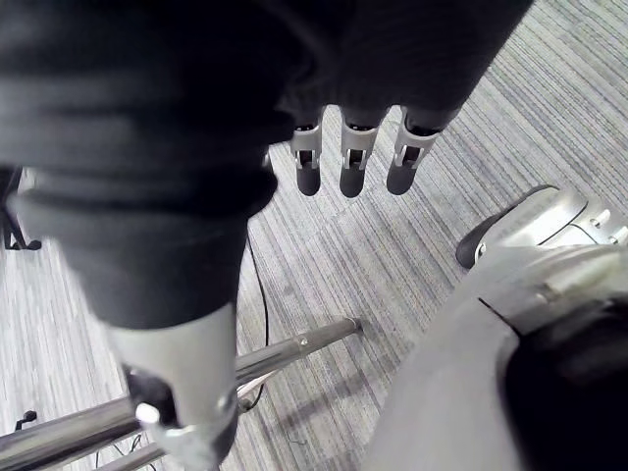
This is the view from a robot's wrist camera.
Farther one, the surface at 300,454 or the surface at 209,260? Looks like the surface at 300,454.
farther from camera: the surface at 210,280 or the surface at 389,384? The surface at 389,384 is deeper.
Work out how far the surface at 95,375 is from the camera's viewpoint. It's 105.7 cm away.
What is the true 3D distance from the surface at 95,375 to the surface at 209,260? 130.9 cm or so.
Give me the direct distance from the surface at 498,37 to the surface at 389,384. About 62.1 cm apart.
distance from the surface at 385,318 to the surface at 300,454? They're about 37.6 cm apart.
